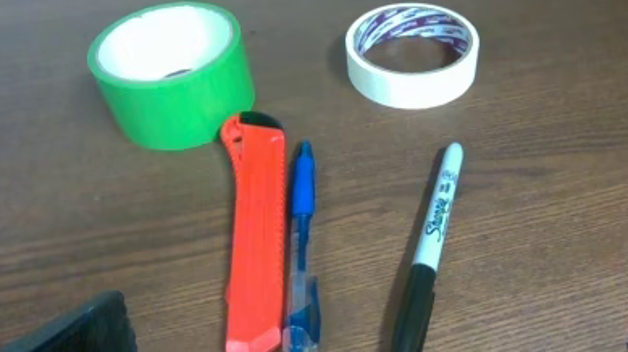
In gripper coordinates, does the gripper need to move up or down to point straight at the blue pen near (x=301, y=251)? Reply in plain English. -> In the gripper's own frame, the vertical direction toward the blue pen near (x=301, y=251) is down.
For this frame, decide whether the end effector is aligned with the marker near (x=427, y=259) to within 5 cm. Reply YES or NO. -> NO
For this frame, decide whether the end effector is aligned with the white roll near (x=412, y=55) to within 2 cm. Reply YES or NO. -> NO
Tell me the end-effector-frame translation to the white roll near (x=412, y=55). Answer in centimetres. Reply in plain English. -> Measured from the fingertips in gripper coordinates, the white roll near (x=412, y=55) lies 1.7 cm to the right, 4.1 cm down and 30.1 cm forward.
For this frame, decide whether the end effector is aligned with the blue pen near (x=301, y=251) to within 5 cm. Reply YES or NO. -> NO
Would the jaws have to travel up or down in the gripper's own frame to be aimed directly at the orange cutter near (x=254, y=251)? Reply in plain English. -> In gripper coordinates, pointing straight at the orange cutter near (x=254, y=251) requires the gripper to move down.
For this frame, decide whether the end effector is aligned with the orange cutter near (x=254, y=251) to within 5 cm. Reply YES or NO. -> NO
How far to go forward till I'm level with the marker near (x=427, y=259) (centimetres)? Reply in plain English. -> In the pointing direction, the distance still to close between the jaws and the marker near (x=427, y=259) is 12.9 cm.
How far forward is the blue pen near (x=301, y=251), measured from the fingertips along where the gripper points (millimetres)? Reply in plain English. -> The forward distance from the fingertips along the gripper's pointing direction to the blue pen near (x=301, y=251) is 139 mm.
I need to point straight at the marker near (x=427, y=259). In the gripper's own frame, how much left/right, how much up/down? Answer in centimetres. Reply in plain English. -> The sideways and vertical offset from the gripper's axis to the marker near (x=427, y=259) is 1.9 cm to the right and 8.9 cm down.
